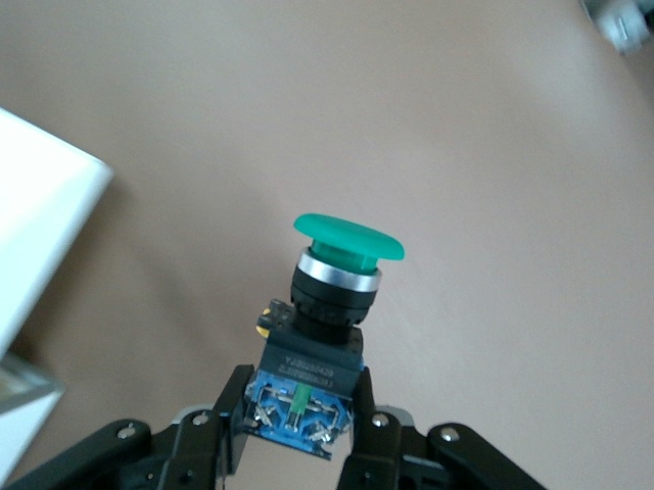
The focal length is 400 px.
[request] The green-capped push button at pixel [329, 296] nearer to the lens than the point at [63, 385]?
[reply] yes
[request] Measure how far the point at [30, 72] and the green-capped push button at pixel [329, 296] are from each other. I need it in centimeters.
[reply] About 38.4 centimeters, straight-line.
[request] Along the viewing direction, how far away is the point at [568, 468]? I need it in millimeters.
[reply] It's about 323 millimeters away.
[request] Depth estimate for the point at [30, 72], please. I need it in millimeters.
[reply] Its depth is about 347 millimeters.
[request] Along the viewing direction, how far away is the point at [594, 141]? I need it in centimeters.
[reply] Maybe 34.3 centimeters.
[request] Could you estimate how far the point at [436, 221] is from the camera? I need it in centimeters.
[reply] Roughly 33.7 centimeters from the viewpoint.
